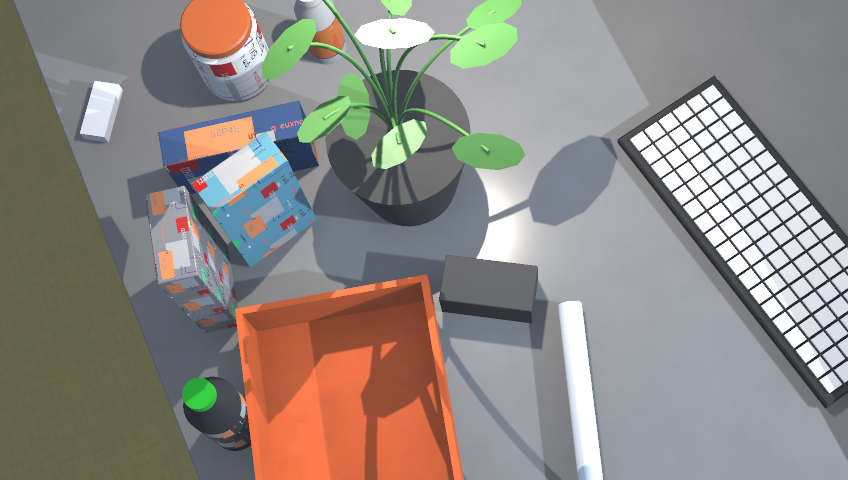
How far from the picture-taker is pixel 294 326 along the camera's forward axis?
4.809 feet

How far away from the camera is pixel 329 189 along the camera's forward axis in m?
1.514

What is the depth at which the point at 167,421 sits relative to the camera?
234.5 cm

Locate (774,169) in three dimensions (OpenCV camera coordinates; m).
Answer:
(0.374, -0.075, 1.459)

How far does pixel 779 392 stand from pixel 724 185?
0.226 m

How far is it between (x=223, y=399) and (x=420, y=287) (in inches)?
9.40

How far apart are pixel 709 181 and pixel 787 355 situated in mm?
202

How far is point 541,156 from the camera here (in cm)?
150.5

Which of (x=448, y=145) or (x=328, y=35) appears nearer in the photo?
(x=448, y=145)

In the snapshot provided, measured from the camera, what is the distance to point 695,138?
4.848 ft

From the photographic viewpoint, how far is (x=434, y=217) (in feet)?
4.863

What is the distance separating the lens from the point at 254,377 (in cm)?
140.4

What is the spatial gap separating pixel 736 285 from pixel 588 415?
210mm

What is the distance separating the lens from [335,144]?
1.386 metres

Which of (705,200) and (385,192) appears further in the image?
(705,200)

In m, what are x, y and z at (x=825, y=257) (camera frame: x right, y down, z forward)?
(0.419, 0.018, 1.425)

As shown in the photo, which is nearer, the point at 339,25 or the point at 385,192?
the point at 385,192
